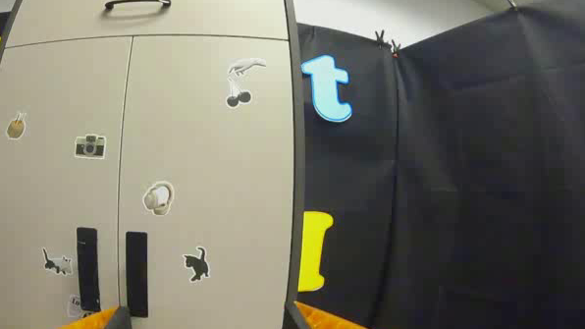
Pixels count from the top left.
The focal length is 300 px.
What depth does the camera see the spot at pixel <428, 310> at?
70.8 centimetres
Need to know the nearer one: the spot at pixel <381, 168> or the spot at pixel <142, 148>.
The spot at pixel <142, 148>
The spot at pixel <50, 152> is how far from the spot at pixel <142, 148>?
14.8 centimetres
At what distance from the camera does the spot at pixel <76, 293> appear?
31.7 centimetres
Depth reading at the spot at pixel <16, 287>?
27.3 centimetres
